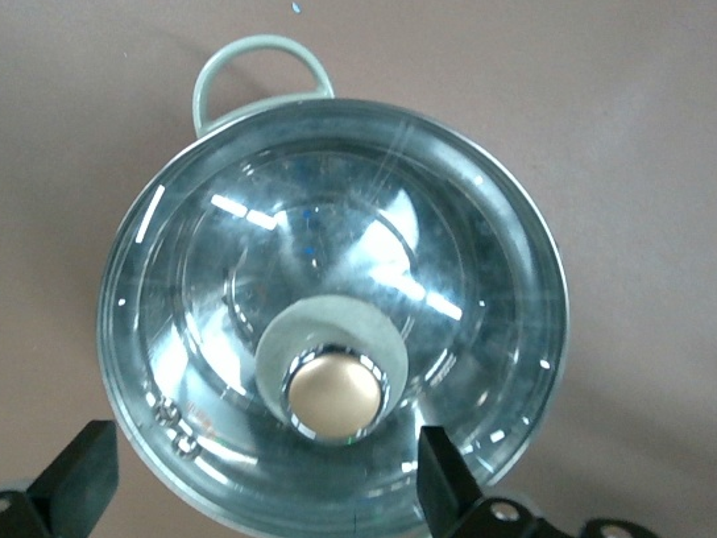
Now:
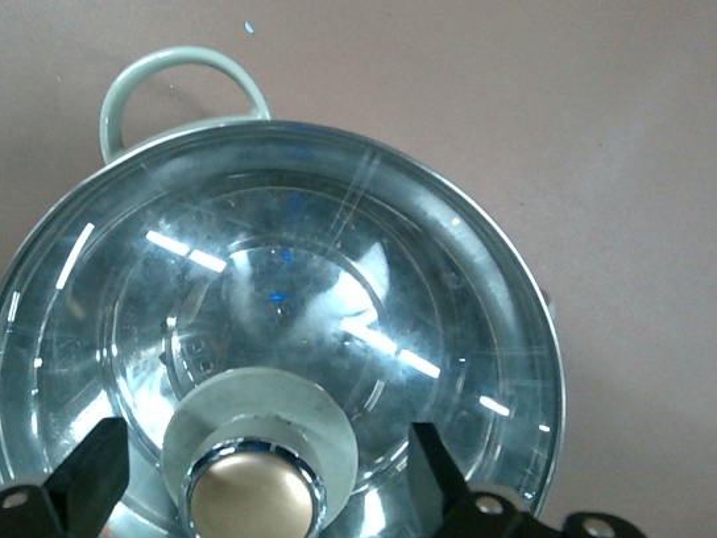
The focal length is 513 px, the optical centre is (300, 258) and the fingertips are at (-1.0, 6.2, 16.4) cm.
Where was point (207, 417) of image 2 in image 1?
[294, 332]
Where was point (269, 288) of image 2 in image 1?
[311, 240]
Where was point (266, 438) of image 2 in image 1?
[343, 343]
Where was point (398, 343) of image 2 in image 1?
[426, 288]
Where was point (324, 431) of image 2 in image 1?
[383, 344]
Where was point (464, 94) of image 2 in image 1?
[486, 67]
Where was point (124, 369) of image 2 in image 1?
[192, 310]
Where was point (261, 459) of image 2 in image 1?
[339, 359]
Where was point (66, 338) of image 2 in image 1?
[154, 284]
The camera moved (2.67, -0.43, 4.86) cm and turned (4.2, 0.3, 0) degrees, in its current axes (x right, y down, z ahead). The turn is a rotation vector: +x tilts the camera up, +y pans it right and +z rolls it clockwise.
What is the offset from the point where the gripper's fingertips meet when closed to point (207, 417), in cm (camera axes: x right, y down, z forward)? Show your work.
Same point in image 1: (294, 332)
Lens distortion: small
Without the rotation = (294, 332) rotated by (-4.2, -0.3, 0) degrees = (291, 371)
Parallax in x = 291 - 207 = 84 px
Pixels from centre = 291 - 300 = -9 px
Depth = (focal length * move right - pixels from centre * move ahead) / parallax = (513 * 2.67 - (-9) * 4.86) / 84 = (1369.71 - (-43.74)) / 84 = 1413.45 / 84 = 16.8 cm
Right of the camera = (x - centre x) * depth / focal length = (207 - 300) * 16.8 / 513 = -3.0 cm
Down from the camera = (y - centre y) * depth / focal length = (417 - 258) * 16.8 / 513 = 5.2 cm
Offset = (right, down, depth) - fingertips = (-3.0, 5.2, 16.8) - (-1.0, 6.2, 16.4) = (-2.0, -1.0, 0.4) cm
If I closed now, would that point be between the fingertips? maybe
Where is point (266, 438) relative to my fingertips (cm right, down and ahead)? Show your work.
Same point in image 1: (343, 343)
Lens distortion: small
Without the rotation = (343, 343) rotated by (-4.2, -0.3, 0) degrees = (341, 382)
Parallax in x = 341 - 266 = 75 px
Pixels from centre = 341 - 300 = 41 px
Depth = (focal length * move right - pixels from centre * move ahead) / parallax = (513 * 2.67 - 41 * 4.86) / 75 = (1369.71 - 199.26) / 75 = 1170.45 / 75 = 15.6 cm
Right of the camera = (x - centre x) * depth / focal length = (266 - 300) * 15.6 / 513 = -1.0 cm
Down from the camera = (y - centre y) * depth / focal length = (438 - 258) * 15.6 / 513 = 5.5 cm
Offset = (right, down, depth) - fingertips = (-1.0, 5.5, 15.6) - (-1.0, 6.2, 16.4) = (0.0, -0.7, -0.8) cm
If I closed now, would that point be between the fingertips? yes
